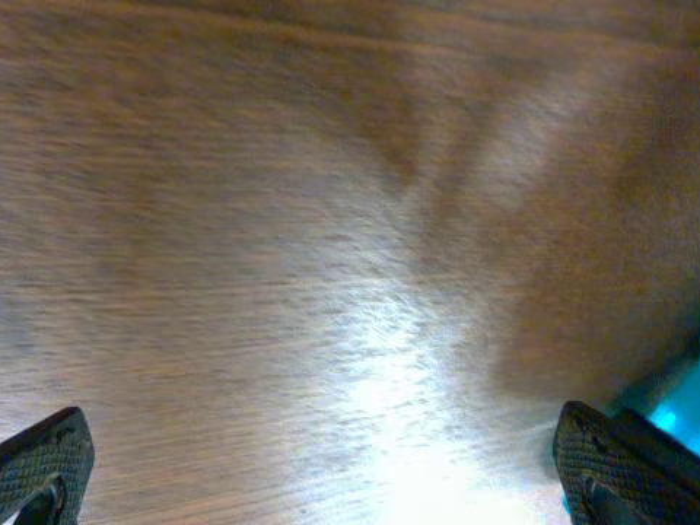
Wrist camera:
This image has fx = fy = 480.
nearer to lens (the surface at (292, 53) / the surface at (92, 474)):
The surface at (292, 53)
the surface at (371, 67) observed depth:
8.9 cm
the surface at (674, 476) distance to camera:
6.7 cm
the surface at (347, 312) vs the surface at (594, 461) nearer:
The surface at (594, 461)
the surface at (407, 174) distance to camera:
10.4 cm
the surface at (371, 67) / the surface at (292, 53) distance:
1.5 cm
